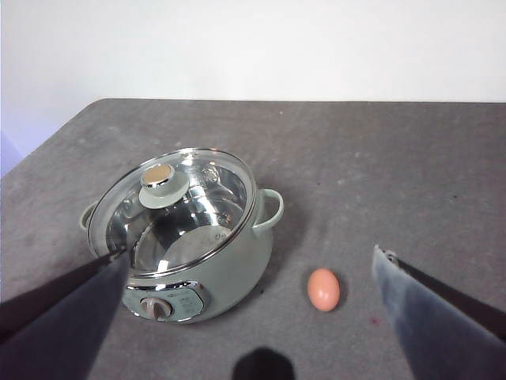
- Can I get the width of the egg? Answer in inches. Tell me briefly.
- That'd be about 1.8 inches.
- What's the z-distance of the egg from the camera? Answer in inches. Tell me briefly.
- Looks like 18.4 inches.
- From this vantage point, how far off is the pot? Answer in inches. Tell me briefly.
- Its depth is about 17.7 inches.
